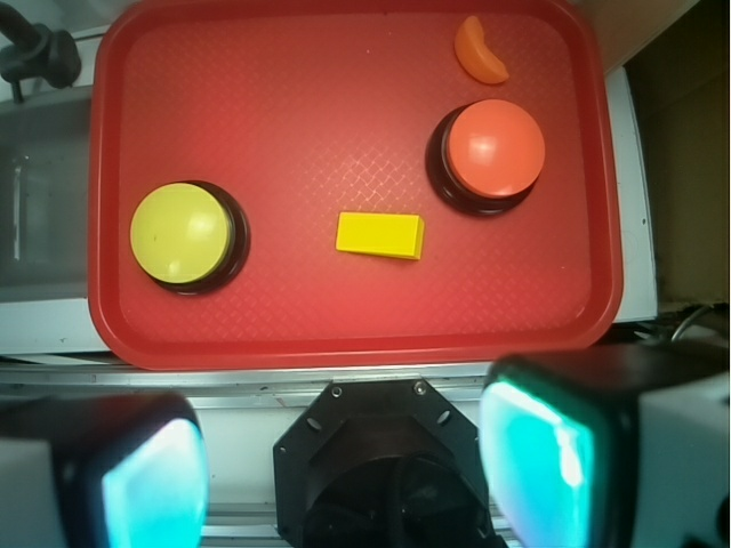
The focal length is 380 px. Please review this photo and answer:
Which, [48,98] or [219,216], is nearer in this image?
[219,216]

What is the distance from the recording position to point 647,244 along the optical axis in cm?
30.2

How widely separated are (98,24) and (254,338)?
12.00 inches

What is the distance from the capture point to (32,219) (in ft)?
1.00

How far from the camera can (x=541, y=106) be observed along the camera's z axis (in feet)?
0.98

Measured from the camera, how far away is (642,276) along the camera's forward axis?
30.0 cm

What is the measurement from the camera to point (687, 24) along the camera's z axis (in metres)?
0.24

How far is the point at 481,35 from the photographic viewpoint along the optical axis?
0.29m

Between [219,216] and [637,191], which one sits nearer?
[219,216]

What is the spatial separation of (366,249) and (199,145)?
156mm

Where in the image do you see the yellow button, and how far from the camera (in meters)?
(181, 232), 0.255 meters

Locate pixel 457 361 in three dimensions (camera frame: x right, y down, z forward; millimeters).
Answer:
(83, 62, 284)

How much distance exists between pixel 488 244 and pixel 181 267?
0.23m

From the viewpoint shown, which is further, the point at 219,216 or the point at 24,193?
the point at 24,193

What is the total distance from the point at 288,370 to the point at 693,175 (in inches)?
13.65

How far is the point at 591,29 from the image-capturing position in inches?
11.31

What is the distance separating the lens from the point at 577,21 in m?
0.29

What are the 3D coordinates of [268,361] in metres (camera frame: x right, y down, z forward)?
(-0.058, 0.061, 0.279)
